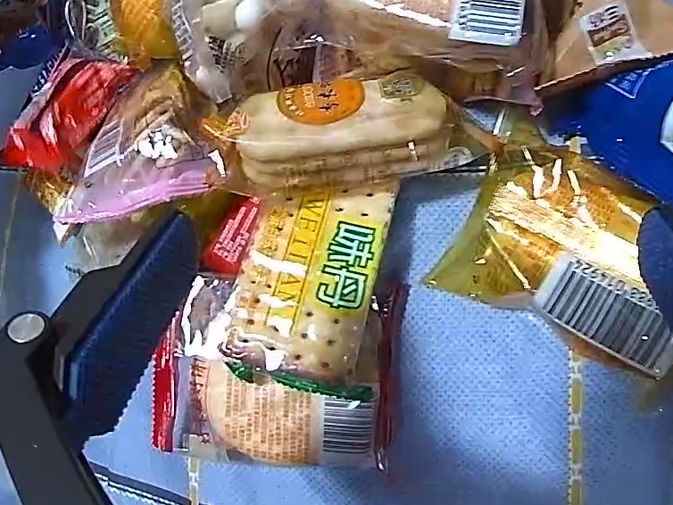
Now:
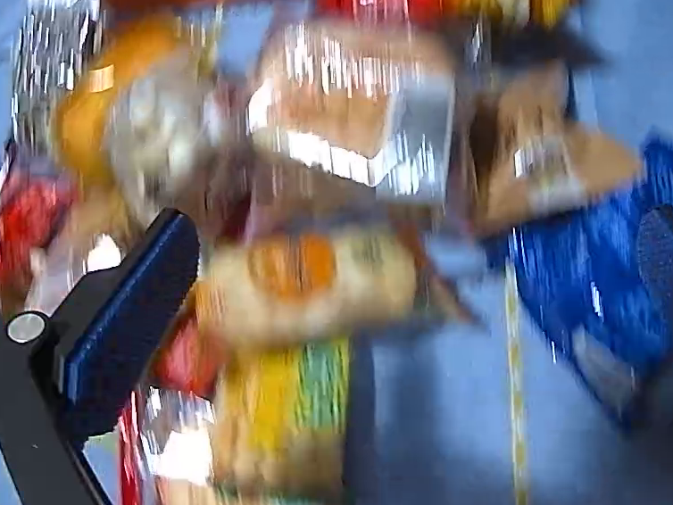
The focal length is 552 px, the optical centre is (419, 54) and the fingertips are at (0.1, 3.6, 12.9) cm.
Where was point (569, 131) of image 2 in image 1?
[633, 2]
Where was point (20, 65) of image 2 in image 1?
out of view
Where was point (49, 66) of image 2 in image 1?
out of view
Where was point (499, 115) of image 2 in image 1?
out of view
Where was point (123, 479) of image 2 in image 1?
[156, 375]
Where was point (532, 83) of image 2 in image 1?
out of view
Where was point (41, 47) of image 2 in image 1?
out of view
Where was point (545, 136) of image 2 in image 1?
[610, 3]
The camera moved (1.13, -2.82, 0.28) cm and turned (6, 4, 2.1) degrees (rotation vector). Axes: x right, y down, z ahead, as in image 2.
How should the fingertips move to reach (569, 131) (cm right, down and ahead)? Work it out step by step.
In image 1: (633, 2)
Lens distortion: small
Without the rotation = (633, 2) rotated by (-6, -4, -2.1) degrees = (588, 54)
Shift in y = 54 - 131 = -77 px
Pixels from centre = 54 - 54 = 0 px
Depth = (focal length * move down - pixels from centre * move ahead) / shift = (552 * (-2.82) - 0 * 0.28) / (-77) = (-1556.64 - 0) / (-77) = -1556.64 / (-77) = 20.2 cm
Right of the camera ≈ 5.7 cm
Down from the camera ≈ 2.9 cm
Offset = (right, down, depth) - fingertips = (5.7, 2.9, 20.2) - (0.1, 3.6, 12.9) = (5.6, -0.7, 7.3) cm
Is that point where the fingertips would close? no
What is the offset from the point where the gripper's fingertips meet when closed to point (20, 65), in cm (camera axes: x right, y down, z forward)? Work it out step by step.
In image 1: out of view, so can't triangulate
Depth by eye ≈ 24.5 cm
Right of the camera ≈ -22.0 cm
Down from the camera ≈ 0.6 cm
Offset = (right, down, depth) - fingertips = (-22.0, 0.6, 24.5) - (0.1, 3.6, 12.9) = (-22.1, -3.0, 11.6) cm
Is that point where the fingertips would close? no
